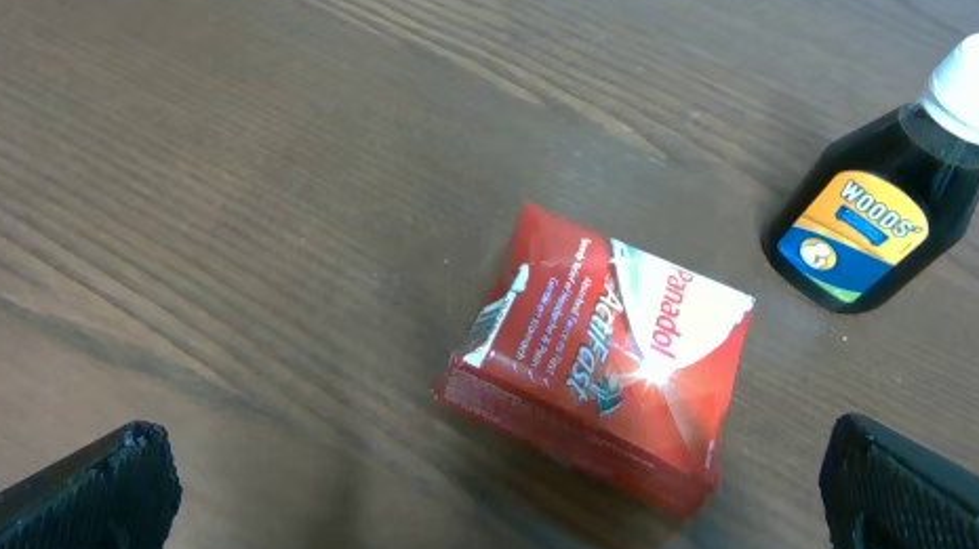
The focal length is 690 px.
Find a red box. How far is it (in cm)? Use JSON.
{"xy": [596, 362], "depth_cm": 20.3}
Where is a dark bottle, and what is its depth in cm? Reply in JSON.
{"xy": [878, 211], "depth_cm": 23.2}
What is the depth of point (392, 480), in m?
0.206
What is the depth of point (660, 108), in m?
0.334
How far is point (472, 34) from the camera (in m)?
0.347
